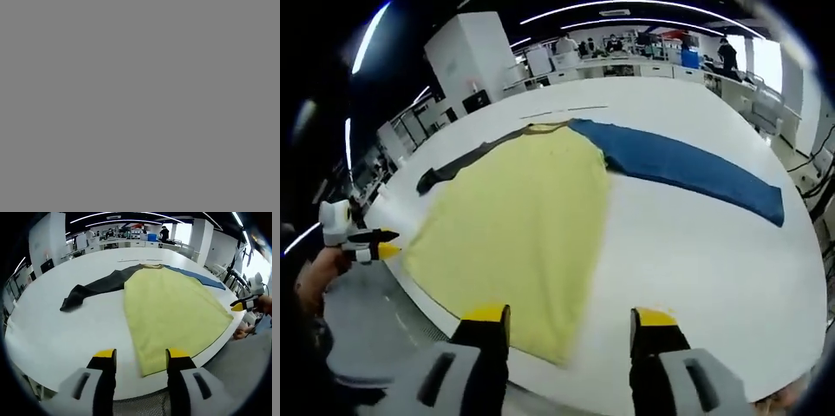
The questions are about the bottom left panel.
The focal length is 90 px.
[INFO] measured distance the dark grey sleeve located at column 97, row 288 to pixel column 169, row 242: 3.013 metres.
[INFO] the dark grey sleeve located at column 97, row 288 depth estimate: 0.264 metres.
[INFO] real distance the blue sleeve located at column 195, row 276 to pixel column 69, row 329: 0.585 metres.
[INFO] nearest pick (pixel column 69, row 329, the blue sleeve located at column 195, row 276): Pixel column 69, row 329.
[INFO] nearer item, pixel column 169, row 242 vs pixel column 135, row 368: Pixel column 135, row 368.
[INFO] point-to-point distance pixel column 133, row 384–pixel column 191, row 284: 0.401 metres.
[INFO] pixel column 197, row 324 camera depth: 0.198 metres.
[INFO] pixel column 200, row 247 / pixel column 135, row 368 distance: 4.816 metres.
